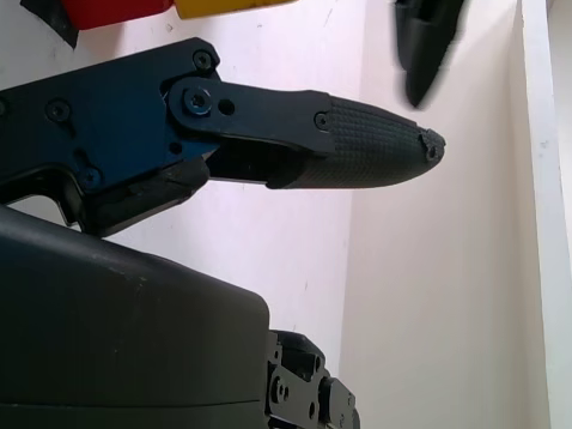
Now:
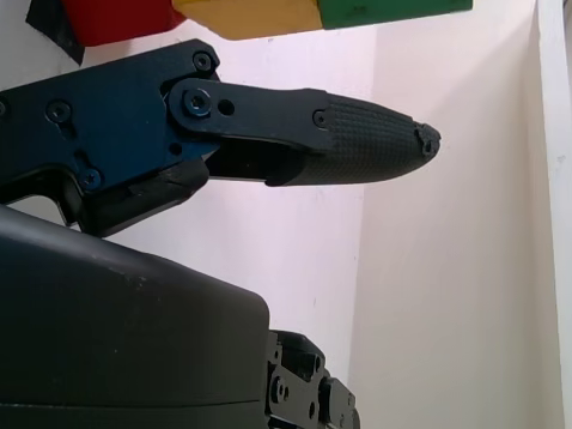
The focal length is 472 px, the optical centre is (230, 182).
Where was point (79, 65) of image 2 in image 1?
[74, 51]
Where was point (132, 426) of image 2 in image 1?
on the gripper
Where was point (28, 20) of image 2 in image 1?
[22, 3]
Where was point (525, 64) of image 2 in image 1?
[510, 51]
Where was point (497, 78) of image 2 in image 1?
[482, 65]
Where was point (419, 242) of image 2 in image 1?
[407, 228]
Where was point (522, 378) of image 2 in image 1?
[507, 357]
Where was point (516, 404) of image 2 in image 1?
[501, 383]
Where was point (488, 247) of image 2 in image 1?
[475, 231]
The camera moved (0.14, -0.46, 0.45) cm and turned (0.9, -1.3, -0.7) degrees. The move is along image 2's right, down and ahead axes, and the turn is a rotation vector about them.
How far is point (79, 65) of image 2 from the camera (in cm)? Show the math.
Same point in image 1: (74, 51)
Lens distortion: small
Without the rotation = (74, 51) rotated by (-0.9, 1.3, 0.7) degrees = (88, 58)
Disparity in x = 88 − 79 = 9 px, too small to triangulate
Estimated depth ≈ 17.6 cm
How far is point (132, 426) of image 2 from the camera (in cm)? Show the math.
Same point in image 1: it moves with the camera, so can't triangulate
Estimated depth ≈ 6.5 cm
